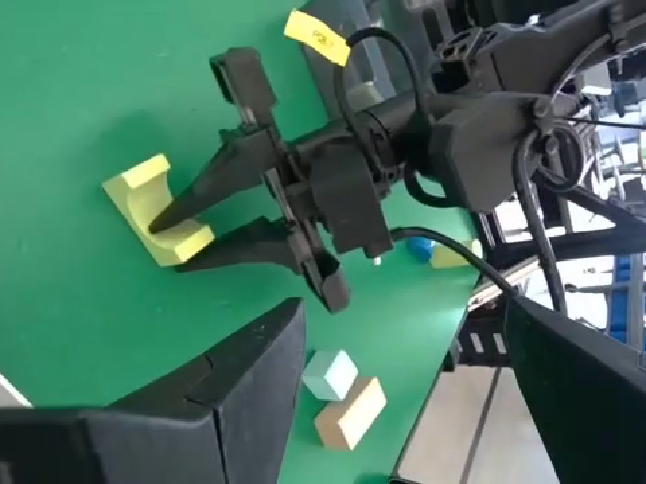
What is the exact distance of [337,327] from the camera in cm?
40.4

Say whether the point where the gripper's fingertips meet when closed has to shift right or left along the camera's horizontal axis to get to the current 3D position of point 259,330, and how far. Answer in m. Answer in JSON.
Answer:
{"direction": "left", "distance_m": 0.033}

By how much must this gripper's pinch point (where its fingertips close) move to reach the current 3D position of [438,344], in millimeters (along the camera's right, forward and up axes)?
(125, 431, -110)

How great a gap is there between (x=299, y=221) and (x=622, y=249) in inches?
20.25

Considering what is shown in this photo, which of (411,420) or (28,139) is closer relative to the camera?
(28,139)

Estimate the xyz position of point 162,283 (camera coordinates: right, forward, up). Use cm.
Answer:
(-10.2, 28.8, -2.6)

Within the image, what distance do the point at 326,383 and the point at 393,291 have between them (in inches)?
6.47

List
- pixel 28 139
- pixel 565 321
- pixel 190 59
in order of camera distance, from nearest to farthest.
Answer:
pixel 565 321
pixel 28 139
pixel 190 59

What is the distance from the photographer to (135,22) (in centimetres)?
29.9

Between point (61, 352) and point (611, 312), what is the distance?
4010 mm

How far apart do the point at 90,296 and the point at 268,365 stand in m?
0.214

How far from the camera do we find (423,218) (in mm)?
555

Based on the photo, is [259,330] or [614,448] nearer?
[614,448]

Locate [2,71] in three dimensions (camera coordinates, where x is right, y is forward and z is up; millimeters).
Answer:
(-164, 240, 88)

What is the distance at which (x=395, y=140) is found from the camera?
0.902 feet

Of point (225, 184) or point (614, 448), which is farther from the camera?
point (225, 184)

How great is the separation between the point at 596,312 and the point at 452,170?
3.964 m

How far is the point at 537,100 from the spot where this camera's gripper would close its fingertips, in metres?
0.176

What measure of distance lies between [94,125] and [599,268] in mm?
4285

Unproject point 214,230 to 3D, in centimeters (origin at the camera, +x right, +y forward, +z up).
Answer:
(-7.7, 32.3, 0.8)

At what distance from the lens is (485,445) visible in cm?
220.4

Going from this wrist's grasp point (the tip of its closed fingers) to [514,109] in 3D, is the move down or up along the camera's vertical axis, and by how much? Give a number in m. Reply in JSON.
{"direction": "up", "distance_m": 0.091}

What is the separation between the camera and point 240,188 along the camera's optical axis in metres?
0.273

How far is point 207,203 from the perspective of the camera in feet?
0.898

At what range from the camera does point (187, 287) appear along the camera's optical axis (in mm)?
300

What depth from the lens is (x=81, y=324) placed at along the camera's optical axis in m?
0.250

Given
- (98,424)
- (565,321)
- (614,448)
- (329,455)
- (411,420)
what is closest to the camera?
(98,424)
